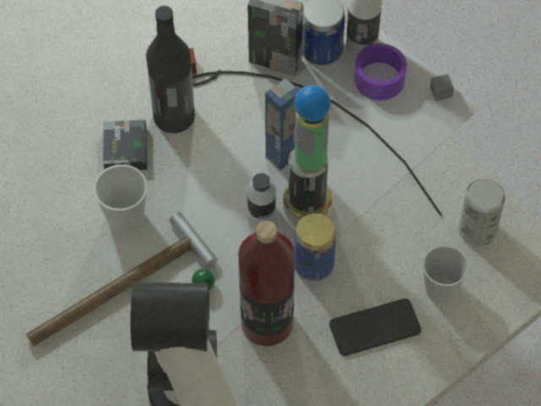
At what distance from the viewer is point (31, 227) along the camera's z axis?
269.2 centimetres

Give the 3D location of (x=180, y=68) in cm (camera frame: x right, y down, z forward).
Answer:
(-15.2, -22.8, 263.3)

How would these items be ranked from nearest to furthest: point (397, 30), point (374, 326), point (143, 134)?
point (374, 326), point (143, 134), point (397, 30)

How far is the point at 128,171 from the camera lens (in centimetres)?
264.1

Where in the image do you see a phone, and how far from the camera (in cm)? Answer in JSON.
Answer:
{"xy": [374, 326], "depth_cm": 258.3}

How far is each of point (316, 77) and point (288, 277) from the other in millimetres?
571

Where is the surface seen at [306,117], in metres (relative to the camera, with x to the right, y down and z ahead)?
(0.056, -0.132, 2.424)

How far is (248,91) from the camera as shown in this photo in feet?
9.308

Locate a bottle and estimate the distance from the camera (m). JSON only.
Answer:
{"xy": [261, 198], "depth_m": 2.630}

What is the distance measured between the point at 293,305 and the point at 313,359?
0.333ft

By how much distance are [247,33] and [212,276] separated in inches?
21.01

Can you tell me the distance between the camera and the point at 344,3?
3.843 metres

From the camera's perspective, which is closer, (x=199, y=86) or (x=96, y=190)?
(x=96, y=190)

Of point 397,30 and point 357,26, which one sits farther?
point 397,30

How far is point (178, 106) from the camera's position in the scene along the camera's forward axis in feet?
8.926

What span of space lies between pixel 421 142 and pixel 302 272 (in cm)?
35.0

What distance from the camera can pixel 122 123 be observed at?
2768 millimetres

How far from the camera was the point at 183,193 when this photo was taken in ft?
8.942

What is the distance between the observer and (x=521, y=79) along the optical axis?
3725 mm
